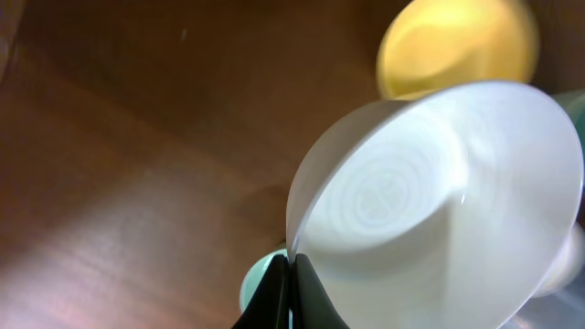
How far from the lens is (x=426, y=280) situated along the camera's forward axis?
151 millimetres

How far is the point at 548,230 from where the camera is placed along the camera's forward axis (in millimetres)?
132

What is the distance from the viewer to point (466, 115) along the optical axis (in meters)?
0.13

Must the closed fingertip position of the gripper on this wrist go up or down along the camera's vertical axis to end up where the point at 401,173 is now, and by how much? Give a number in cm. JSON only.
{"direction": "up", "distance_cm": 3.0}

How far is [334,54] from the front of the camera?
30.1cm

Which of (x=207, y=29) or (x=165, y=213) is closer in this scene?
(x=207, y=29)

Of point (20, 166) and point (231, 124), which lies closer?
point (231, 124)

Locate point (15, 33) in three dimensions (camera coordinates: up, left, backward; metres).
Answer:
(0.144, 0.303, -0.321)

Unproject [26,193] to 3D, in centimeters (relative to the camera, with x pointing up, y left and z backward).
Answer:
(-3.4, 32.0, -35.3)

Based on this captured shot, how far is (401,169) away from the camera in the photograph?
14.2cm

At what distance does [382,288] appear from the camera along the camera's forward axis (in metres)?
0.15

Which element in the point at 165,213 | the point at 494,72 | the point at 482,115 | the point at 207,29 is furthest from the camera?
the point at 165,213

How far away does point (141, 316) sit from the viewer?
370 millimetres

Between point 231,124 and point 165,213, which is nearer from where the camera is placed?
point 231,124

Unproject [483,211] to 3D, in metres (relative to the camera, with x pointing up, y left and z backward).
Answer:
(-0.023, -0.096, -0.148)

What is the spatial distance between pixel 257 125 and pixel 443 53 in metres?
0.20

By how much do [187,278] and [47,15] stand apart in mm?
330

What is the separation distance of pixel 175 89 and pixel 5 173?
23.7 cm

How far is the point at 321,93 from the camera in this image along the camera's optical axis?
0.31 m

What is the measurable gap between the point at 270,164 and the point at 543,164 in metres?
0.24

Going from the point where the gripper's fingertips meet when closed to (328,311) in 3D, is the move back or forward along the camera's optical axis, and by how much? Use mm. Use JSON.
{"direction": "back", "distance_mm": 35}

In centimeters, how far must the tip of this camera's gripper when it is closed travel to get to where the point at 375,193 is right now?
6.7

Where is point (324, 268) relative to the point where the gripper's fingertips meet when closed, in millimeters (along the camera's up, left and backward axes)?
(-17, -16, -50)

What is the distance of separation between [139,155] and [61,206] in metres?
0.12

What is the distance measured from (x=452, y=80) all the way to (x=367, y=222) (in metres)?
0.22

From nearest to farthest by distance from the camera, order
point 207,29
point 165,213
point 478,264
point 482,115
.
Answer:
1. point 482,115
2. point 478,264
3. point 207,29
4. point 165,213

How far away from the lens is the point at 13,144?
1.127 feet
